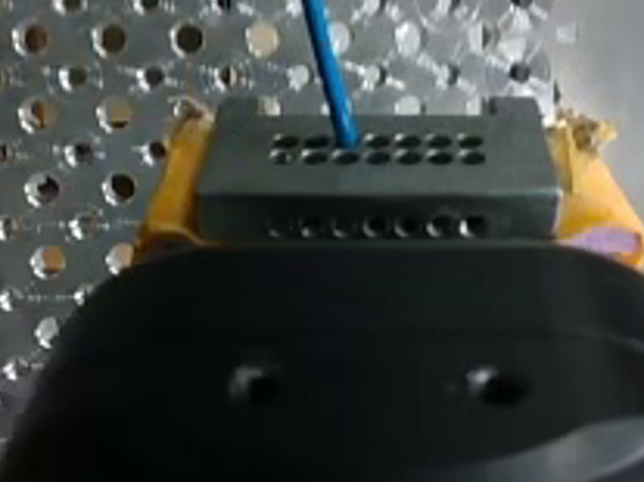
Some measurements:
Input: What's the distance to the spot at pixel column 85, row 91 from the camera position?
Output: Around 0.249 meters.
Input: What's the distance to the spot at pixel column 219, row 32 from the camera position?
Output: Around 0.248 meters.
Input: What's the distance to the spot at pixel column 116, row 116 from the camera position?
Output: Around 0.251 meters.
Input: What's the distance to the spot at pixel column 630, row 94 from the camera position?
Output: Around 0.259 meters.
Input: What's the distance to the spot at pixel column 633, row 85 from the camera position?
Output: Around 0.259 meters.
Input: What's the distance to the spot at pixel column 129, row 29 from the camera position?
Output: Around 0.246 meters.
